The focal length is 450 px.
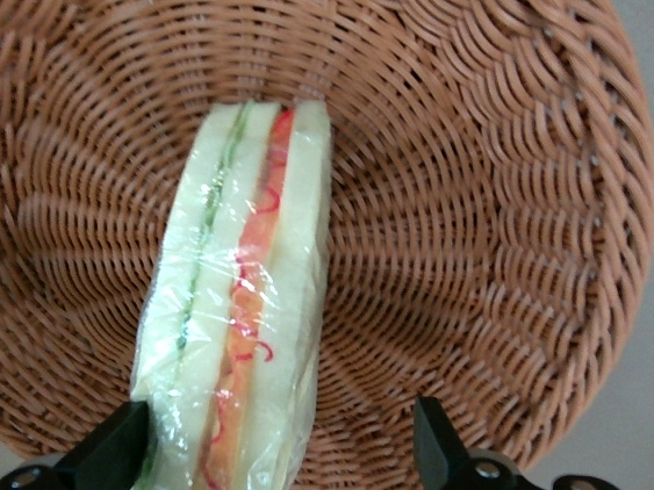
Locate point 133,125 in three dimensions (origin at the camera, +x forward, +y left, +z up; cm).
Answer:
(18.9, 8.2, 5.0)

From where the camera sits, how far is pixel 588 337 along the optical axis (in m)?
0.159

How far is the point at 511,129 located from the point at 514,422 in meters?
0.118

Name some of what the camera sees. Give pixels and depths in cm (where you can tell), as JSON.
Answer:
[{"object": "round reddish-brown wicker basket", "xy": [503, 206], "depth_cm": 19.0}, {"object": "clear-wrapped triangular sandwich", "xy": [241, 323]}, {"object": "round woven wicker basket", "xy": [467, 206], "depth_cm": 19.3}]

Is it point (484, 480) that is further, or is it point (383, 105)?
point (383, 105)

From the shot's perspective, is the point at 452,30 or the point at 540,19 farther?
the point at 452,30

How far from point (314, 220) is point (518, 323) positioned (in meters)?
0.108

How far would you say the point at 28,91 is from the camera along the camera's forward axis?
0.187 metres

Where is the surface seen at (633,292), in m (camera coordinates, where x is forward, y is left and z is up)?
(0.152, -0.103, -0.016)

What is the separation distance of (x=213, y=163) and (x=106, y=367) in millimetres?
151

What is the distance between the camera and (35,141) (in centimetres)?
19.5

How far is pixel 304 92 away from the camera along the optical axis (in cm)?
18.1

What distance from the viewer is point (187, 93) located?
0.183 m

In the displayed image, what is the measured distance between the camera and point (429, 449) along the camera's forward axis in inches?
4.92

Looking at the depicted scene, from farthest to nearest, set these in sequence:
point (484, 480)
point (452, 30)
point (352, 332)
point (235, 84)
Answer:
point (352, 332) → point (235, 84) → point (452, 30) → point (484, 480)

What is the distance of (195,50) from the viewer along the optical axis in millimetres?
178

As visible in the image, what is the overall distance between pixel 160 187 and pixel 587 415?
0.814ft

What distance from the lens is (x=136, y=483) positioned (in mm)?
130
